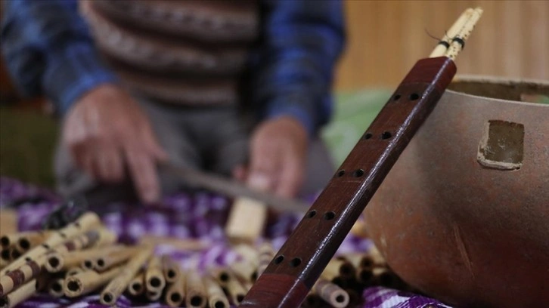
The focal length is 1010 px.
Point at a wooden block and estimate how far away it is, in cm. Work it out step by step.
Location: (246, 220)
Edges: (236, 241), (255, 200)
Size in the image = √((255 − 236)² + (241 − 200)²) = 45 px
True size ≈ 6.1 cm
Depth = focal length × true size / size in the image = 1010 × 6.1 / 45 = 136.9 cm
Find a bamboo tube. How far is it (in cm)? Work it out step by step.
Location: (75, 258)
Edges: (44, 266), (125, 246)
Size in the image = √((125 − 44)² + (266 − 246)²) = 83 px
True size ≈ 7.8 cm
Depth = focal length × true size / size in the image = 1010 × 7.8 / 83 = 94.9 cm
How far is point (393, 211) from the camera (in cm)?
92.0
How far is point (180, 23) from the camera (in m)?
1.483
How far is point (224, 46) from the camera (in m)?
1.559
